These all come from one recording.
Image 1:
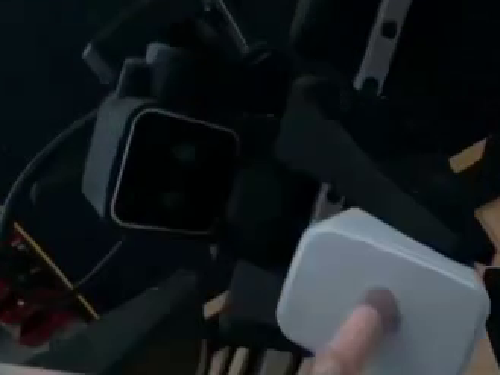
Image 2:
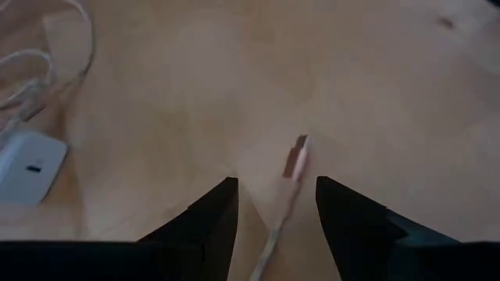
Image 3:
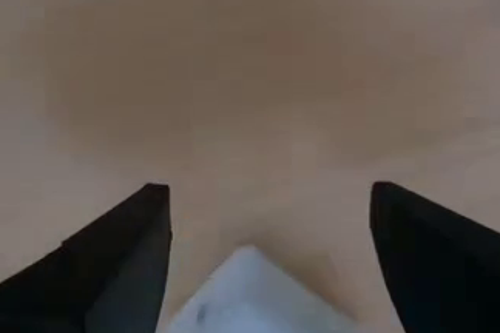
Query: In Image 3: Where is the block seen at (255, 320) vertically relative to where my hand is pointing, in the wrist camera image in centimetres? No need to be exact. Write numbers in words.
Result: down: three centimetres
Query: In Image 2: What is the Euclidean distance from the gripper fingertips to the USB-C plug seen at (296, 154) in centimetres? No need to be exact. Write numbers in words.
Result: three centimetres
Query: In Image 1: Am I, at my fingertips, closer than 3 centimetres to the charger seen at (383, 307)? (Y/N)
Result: Y
